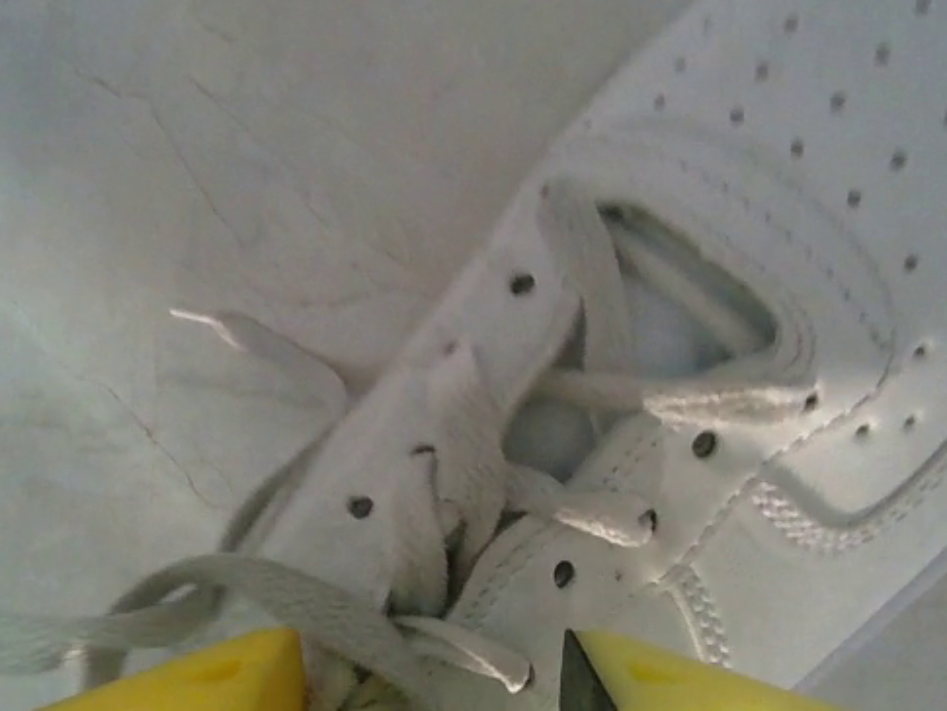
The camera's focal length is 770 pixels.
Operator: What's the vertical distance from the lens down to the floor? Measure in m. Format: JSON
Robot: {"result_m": 0.175}
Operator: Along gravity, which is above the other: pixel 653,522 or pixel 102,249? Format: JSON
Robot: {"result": "pixel 653,522"}
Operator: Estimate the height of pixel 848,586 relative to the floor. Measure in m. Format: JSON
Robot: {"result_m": 0.043}
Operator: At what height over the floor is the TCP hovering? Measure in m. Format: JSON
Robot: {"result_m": 0.093}
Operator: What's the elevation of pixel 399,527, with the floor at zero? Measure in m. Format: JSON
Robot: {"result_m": 0.089}
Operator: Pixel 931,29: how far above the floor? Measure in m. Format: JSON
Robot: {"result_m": 0.057}
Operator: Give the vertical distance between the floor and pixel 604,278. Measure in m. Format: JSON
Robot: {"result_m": 0.074}
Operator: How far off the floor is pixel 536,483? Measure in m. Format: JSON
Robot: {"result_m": 0.080}
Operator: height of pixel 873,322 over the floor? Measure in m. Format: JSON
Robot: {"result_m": 0.063}
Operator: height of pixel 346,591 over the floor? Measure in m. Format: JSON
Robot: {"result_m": 0.092}
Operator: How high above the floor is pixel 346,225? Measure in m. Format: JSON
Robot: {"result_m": 0.000}
